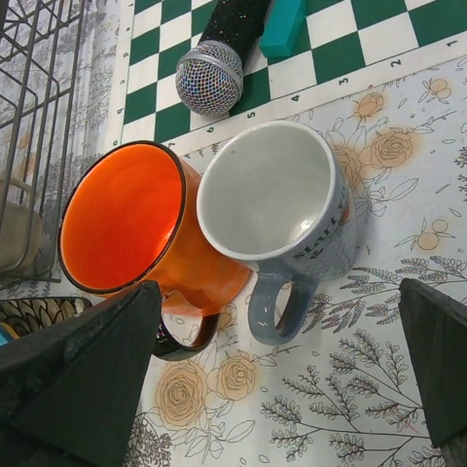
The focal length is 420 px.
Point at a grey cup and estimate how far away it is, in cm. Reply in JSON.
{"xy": [277, 199], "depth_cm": 23.7}
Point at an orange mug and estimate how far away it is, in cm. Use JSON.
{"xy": [123, 219], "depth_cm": 27.2}
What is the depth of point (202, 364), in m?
0.269
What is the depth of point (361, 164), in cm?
27.3
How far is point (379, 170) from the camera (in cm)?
26.7
